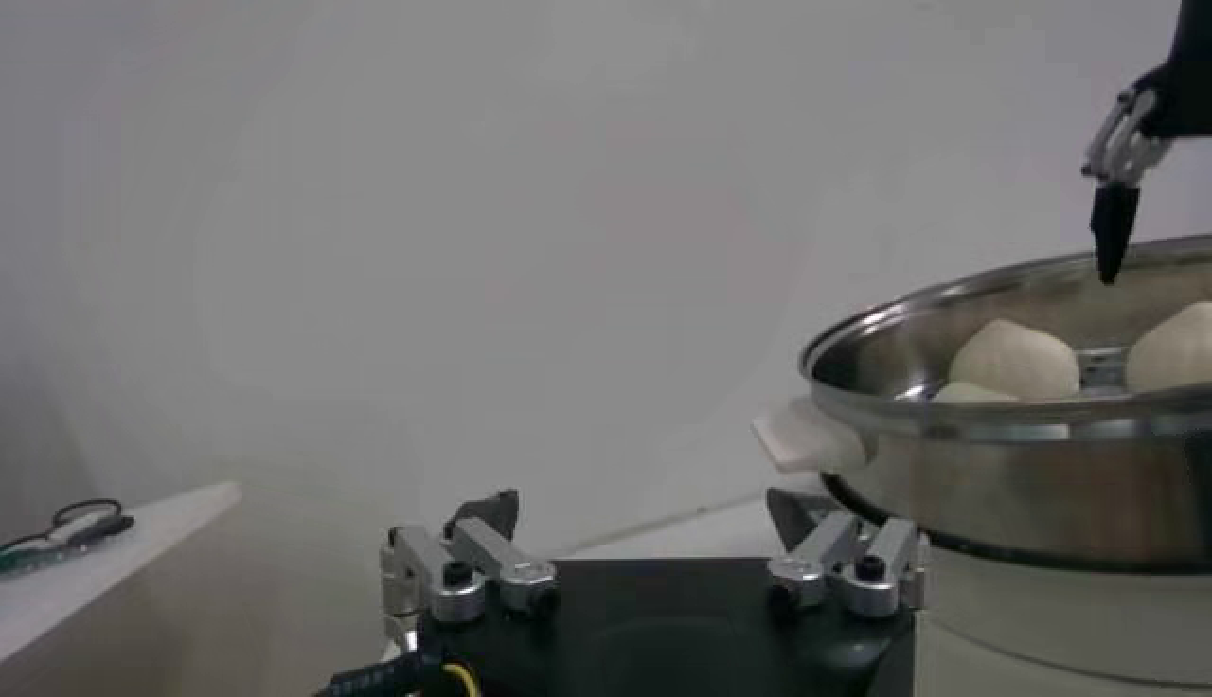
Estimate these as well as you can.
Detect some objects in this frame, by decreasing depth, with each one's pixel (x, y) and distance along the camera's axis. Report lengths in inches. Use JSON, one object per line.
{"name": "white steamed bun", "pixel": [1006, 357], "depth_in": 15.7}
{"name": "white steamed bun", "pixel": [955, 393], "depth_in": 14.0}
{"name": "silver metal steamer pot", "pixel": [1108, 478], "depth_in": 9.0}

